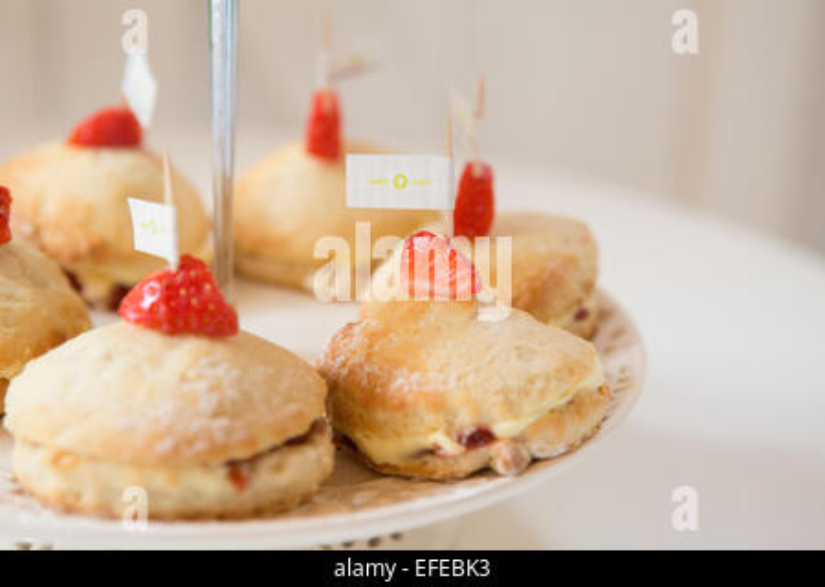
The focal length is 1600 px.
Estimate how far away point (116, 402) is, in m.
0.330
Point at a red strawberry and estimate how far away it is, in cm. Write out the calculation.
Location: (180, 301)
Edges: (123, 298), (233, 309)
Size in pixels = √((233 − 123)² + (309 − 298)²) = 111 px
Physical size ≈ 2.4 cm
Depth = focal length × physical size ÷ size in pixels = 1600 × 2.4 ÷ 111 = 34.6 cm
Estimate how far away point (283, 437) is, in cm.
33.2
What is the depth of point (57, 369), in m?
0.343
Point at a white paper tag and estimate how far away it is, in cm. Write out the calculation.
Location: (398, 182)
Edges: (347, 178), (451, 184)
Size in pixels = √((451 − 347)² + (184 − 178)²) = 104 px
Physical size ≈ 2.4 cm
Depth = focal length × physical size ÷ size in pixels = 1600 × 2.4 ÷ 104 = 36.9 cm
